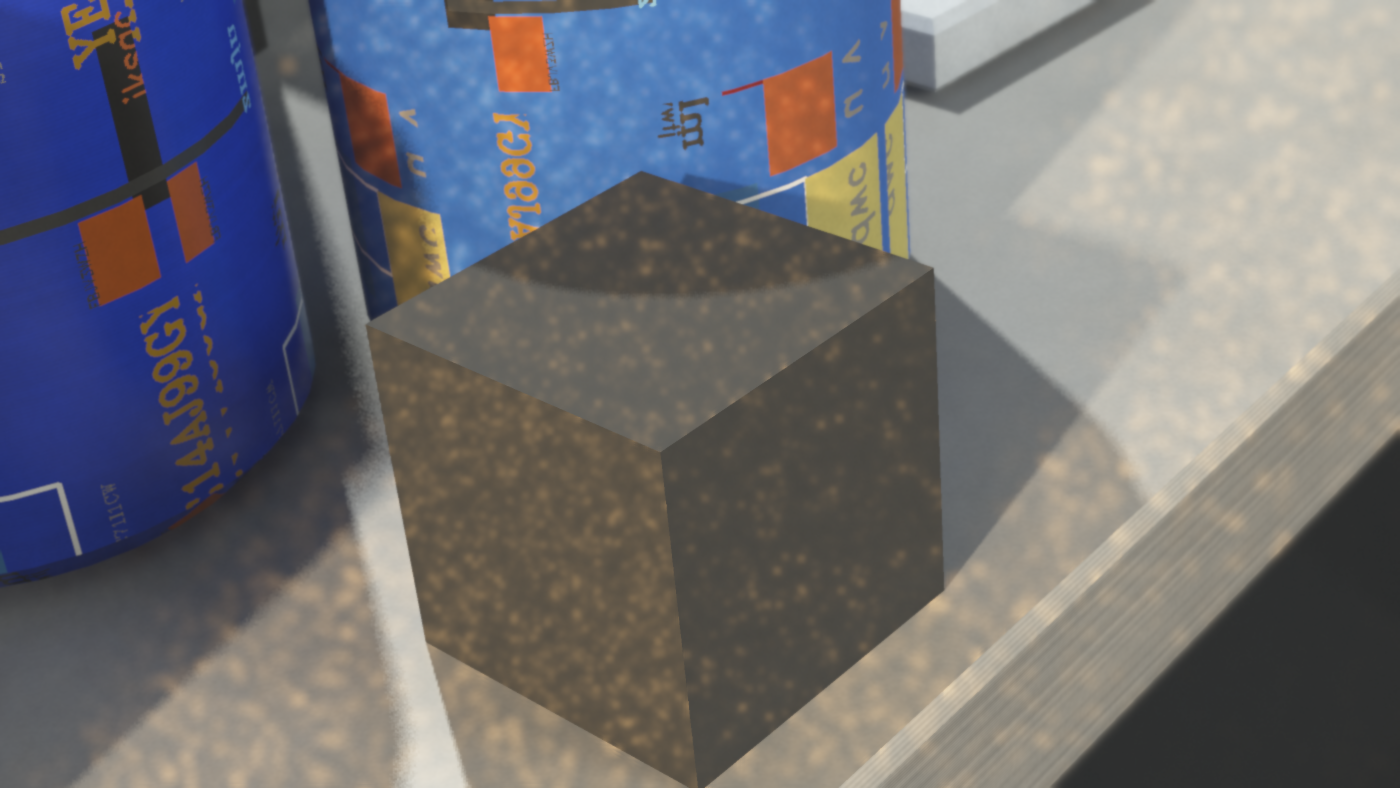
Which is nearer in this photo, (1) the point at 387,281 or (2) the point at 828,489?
(2) the point at 828,489

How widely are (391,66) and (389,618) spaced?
7.0cm

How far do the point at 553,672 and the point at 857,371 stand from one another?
0.161ft

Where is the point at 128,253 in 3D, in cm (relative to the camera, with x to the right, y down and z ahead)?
(-6.9, -1.7, 26.6)

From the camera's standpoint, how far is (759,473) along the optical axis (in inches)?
9.09

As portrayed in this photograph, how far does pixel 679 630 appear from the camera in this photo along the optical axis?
229 millimetres

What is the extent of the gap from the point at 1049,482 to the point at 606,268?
0.071 m

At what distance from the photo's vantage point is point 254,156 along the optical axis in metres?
0.287

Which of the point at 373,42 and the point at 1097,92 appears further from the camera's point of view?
the point at 1097,92

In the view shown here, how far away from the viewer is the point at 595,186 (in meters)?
0.281

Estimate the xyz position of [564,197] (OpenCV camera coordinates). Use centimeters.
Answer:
(-1.7, -2.5, 28.2)

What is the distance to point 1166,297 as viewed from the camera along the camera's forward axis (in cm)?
32.2

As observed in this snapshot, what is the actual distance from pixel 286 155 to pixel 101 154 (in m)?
0.131

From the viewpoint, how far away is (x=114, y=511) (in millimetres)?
279

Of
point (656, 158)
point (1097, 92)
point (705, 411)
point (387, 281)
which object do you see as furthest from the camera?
point (1097, 92)

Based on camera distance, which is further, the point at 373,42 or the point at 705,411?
the point at 373,42

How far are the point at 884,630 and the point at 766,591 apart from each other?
0.087ft

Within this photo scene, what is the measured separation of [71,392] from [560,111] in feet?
0.226

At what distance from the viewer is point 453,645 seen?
0.863ft

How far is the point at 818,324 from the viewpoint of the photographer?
0.773ft

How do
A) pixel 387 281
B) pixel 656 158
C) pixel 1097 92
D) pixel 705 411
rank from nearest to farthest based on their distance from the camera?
1. pixel 705 411
2. pixel 656 158
3. pixel 387 281
4. pixel 1097 92

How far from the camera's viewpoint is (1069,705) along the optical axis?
0.901 ft

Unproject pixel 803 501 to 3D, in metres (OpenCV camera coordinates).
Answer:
(0.011, 0.012, 0.239)
